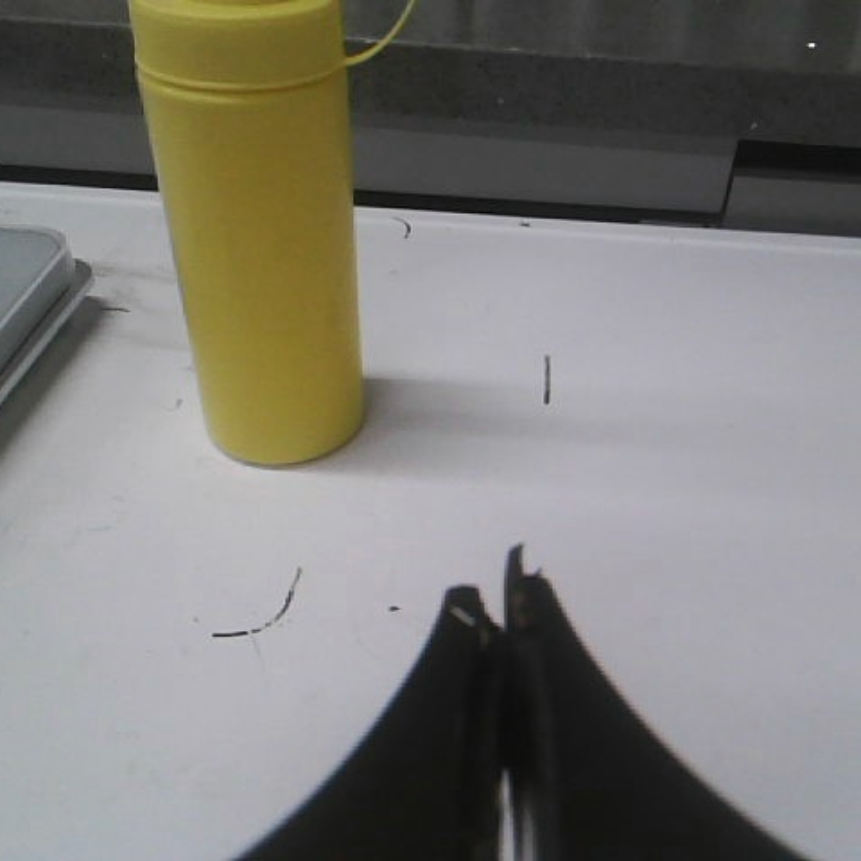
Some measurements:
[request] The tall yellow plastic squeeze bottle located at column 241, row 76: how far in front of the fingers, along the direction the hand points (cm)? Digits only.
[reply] 16.7
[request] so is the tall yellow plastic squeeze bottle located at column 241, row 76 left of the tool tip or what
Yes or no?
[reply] Yes.
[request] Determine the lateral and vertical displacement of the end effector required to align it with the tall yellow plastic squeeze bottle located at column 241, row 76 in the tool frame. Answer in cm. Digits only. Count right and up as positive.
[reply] [-7.2, 7.1]
